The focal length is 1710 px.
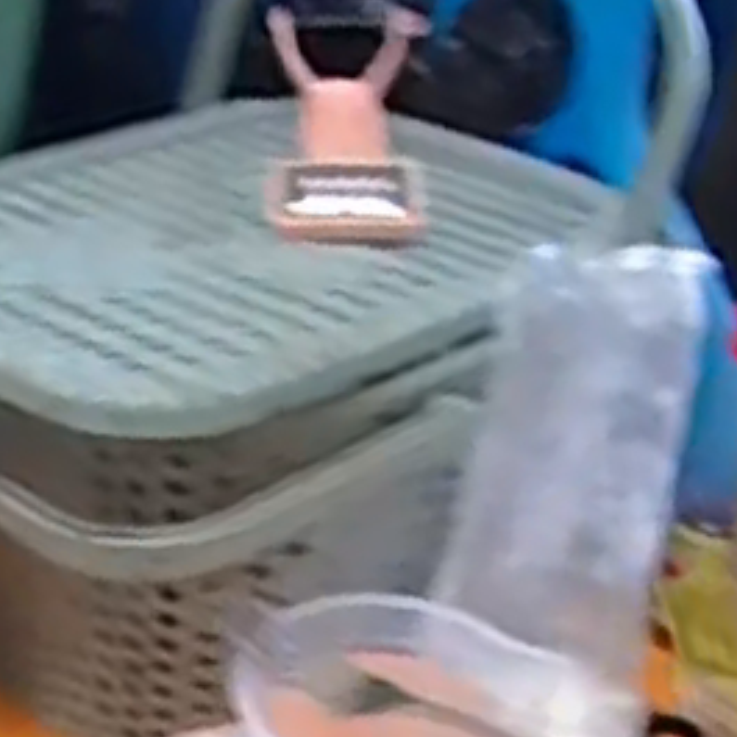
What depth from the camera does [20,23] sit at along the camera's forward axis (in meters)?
0.712

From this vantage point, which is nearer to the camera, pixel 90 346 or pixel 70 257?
pixel 90 346

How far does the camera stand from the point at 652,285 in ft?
1.971

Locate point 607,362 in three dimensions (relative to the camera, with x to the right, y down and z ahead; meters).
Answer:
(0.081, -0.001, 0.590)

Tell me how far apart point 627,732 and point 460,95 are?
0.322 meters

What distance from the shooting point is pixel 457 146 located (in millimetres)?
758

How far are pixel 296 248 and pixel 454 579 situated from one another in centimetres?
14.0

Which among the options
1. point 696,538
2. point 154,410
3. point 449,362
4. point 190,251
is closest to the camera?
point 154,410

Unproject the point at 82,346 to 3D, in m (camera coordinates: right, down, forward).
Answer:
(-0.093, -0.007, 0.554)

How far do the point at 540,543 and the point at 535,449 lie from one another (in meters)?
0.034

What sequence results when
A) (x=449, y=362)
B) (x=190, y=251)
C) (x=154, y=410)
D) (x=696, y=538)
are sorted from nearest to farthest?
(x=154, y=410)
(x=449, y=362)
(x=190, y=251)
(x=696, y=538)

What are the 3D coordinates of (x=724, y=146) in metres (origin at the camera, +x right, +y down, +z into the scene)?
(0.206, -0.128, 1.029)

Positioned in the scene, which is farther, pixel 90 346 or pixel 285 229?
pixel 285 229

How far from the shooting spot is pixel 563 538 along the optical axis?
60.7cm

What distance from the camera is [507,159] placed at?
757mm

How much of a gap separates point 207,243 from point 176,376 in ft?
0.438

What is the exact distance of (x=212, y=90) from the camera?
0.807 m

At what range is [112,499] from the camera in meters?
0.583

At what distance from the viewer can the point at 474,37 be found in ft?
2.731

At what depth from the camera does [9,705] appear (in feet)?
2.225

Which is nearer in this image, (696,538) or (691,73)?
(691,73)

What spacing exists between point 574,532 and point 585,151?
0.854 feet

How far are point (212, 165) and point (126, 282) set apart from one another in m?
0.136
